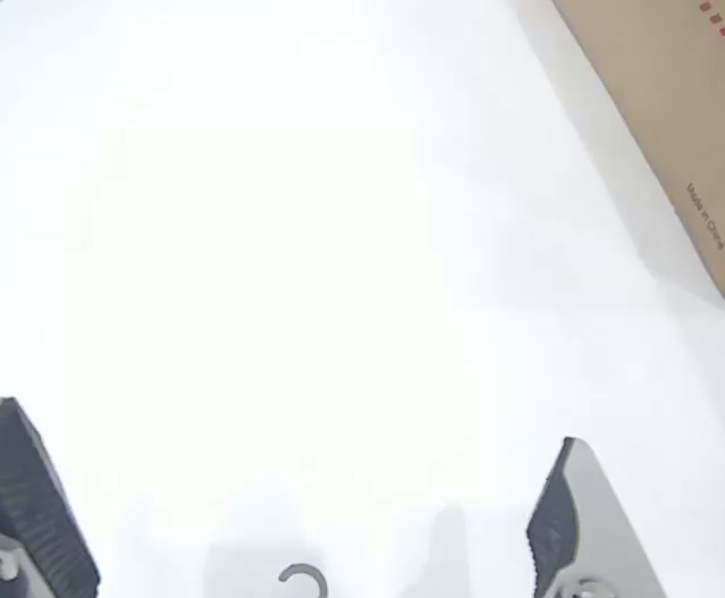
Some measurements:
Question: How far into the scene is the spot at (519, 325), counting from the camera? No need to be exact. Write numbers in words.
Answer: Two hundred forty-five millimetres.

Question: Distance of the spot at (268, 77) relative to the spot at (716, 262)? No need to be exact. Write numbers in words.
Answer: Two hundred fifty-four millimetres.

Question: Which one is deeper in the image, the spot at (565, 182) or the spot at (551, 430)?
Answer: The spot at (565, 182).

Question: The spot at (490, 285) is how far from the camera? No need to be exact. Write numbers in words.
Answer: Two hundred fifty-seven millimetres.

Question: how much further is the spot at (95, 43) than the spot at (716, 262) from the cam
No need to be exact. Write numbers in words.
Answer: One hundred twenty-one millimetres.

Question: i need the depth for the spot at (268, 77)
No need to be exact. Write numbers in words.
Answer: Three hundred forty-six millimetres.

